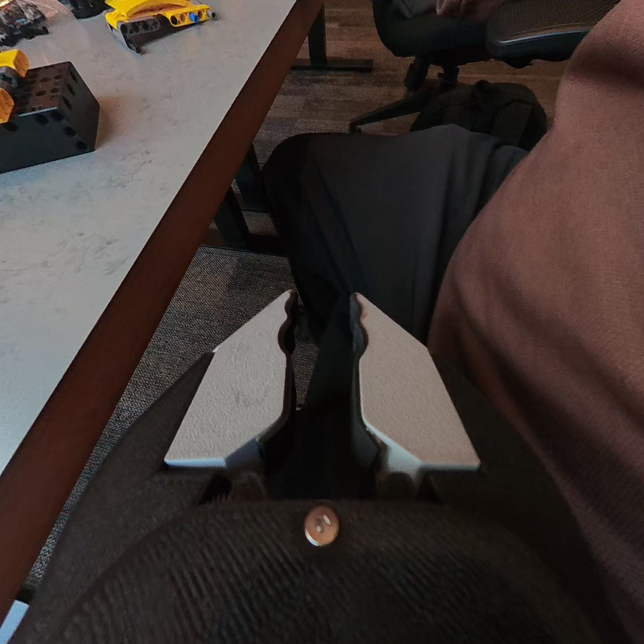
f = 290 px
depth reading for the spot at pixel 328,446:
0.20 meters
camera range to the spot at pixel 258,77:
0.22 meters
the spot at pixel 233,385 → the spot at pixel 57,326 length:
0.09 meters
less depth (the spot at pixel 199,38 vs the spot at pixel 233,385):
the spot at pixel 233,385
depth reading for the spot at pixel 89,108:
0.19 meters
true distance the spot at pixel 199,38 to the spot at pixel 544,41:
0.28 meters
